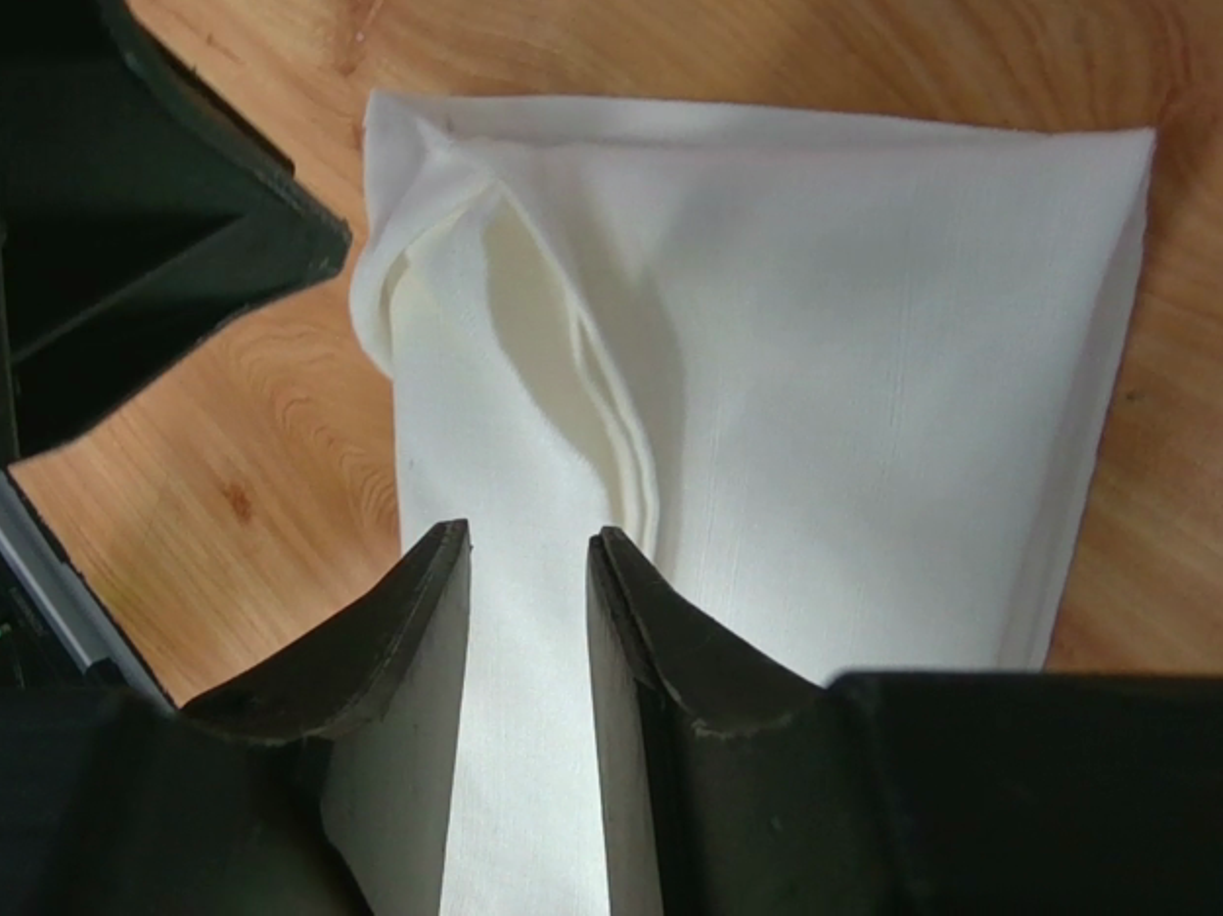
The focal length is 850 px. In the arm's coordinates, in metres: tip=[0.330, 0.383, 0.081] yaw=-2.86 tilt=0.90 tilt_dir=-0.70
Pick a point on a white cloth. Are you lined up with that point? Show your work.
White cloth: at (744, 323)
Going straight down, the gripper lands at: (675, 479)
Gap right in the image ≈ 0.016 m
Gap up in the image ≈ 0.037 m
Image right, in the arm's axes = (cos(yaw), sin(yaw)) = (cos(-2.86), sin(-2.86)) = (-0.961, -0.278)
Image up, in the arm's axes = (-sin(yaw), cos(yaw)) = (0.278, -0.961)
Move = gap right × image right + gap up × image up = 0.016 × (-0.961, -0.278) + 0.037 × (0.278, -0.961) = (-0.005, -0.040) m
Target = tip + move = (0.330, 0.383) + (-0.005, -0.040) = (0.325, 0.343) m
Length of the move = √((-0.005)² + (-0.040)²) = 0.040 m
Lined up (within 0.02 m)? 0.040 ≥ 0.02, so no
